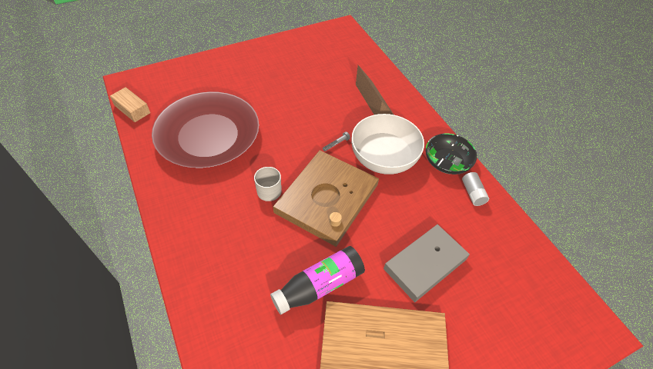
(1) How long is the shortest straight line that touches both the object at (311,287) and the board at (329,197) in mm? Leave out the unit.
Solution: 19
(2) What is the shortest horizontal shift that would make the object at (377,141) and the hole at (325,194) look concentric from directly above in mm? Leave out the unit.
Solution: 146
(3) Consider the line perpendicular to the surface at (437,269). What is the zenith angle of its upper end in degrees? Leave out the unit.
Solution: 0
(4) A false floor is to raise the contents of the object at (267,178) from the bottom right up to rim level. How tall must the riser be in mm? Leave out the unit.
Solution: 36
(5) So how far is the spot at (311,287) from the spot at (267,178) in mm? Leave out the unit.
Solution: 216
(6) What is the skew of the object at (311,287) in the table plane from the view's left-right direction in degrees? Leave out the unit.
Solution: 32
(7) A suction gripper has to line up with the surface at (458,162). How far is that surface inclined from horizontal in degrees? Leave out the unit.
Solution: 0
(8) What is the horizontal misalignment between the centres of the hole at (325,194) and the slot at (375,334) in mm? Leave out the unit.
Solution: 224
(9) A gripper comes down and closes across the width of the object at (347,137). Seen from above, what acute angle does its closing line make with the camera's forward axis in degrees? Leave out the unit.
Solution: 40
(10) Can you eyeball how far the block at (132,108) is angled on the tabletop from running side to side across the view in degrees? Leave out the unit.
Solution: 41
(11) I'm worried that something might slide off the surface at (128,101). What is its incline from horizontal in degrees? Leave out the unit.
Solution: 0
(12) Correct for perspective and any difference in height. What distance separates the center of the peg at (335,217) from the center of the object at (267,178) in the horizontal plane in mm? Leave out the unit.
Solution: 125
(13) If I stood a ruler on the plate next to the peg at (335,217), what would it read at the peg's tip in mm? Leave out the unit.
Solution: 12
